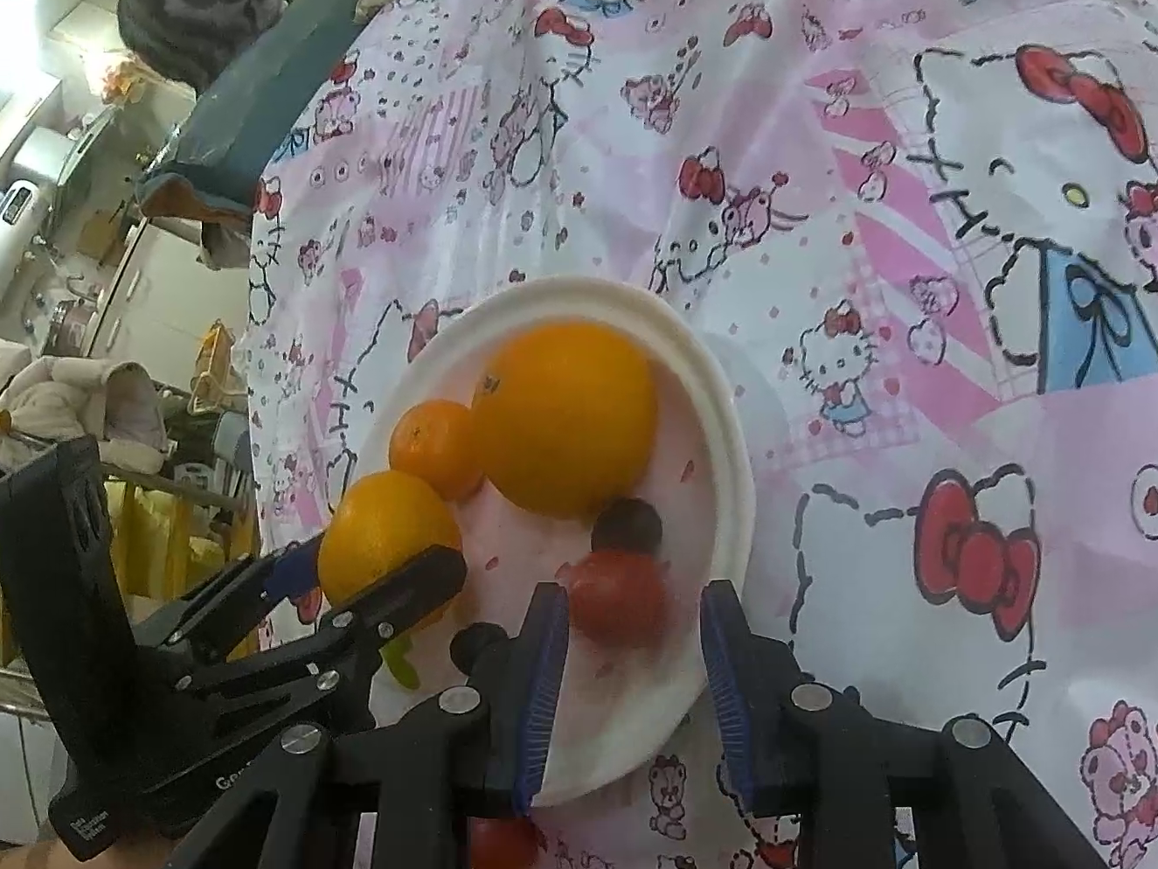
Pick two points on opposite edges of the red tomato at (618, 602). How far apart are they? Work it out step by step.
Physical size ≈ 2.9 cm
Edge pixels: (618, 551), (618, 645)
Size in pixels = 645 − 551 = 94 px
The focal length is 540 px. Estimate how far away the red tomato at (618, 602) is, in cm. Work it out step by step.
Distance from the camera = focal length × physical size ÷ size in pixels = 540 × 2.9 ÷ 94 = 16.7 cm
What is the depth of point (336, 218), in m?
0.356
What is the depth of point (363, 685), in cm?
12.2
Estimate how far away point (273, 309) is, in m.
0.374
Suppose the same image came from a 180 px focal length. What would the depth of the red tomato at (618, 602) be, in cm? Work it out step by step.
Distance from the camera = focal length × physical size ÷ size in pixels = 180 × 2.9 ÷ 94 = 5.6 cm
